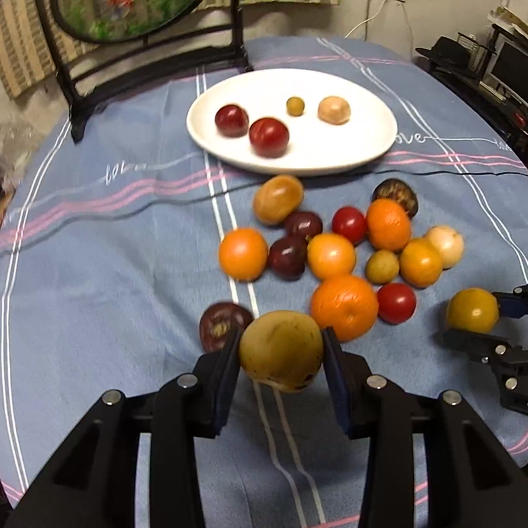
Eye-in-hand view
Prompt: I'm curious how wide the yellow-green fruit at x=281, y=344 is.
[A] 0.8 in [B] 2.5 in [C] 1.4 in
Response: C

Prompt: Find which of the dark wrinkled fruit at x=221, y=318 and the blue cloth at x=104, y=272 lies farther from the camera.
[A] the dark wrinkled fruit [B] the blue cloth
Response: B

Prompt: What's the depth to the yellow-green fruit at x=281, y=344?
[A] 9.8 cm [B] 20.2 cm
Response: A

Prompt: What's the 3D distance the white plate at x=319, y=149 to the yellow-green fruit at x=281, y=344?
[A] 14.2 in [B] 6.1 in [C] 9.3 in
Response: C

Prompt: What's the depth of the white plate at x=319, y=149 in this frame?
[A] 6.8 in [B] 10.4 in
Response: B

